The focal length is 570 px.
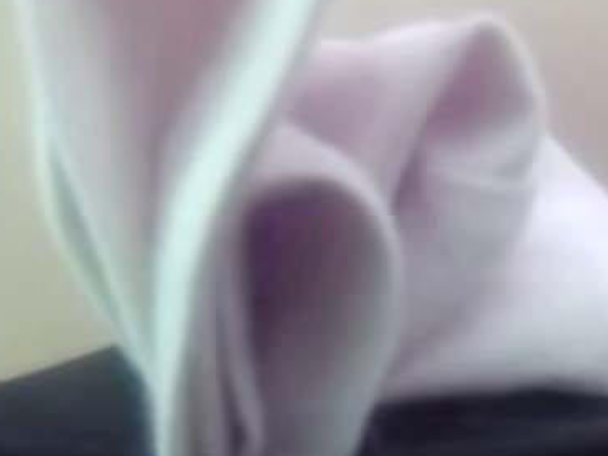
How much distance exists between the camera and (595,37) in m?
0.203

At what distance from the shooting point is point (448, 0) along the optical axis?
0.241 m

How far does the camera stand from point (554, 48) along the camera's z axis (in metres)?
0.213

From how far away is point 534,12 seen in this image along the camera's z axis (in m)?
0.218

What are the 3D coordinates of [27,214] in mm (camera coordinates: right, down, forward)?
(-222, -7, 418)

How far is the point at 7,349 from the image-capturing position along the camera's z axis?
0.423 meters

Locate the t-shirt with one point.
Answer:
(564, 272)

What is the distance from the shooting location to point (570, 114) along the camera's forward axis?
0.208 meters

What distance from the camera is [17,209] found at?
42.9cm

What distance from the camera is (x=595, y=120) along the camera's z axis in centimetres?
20.3
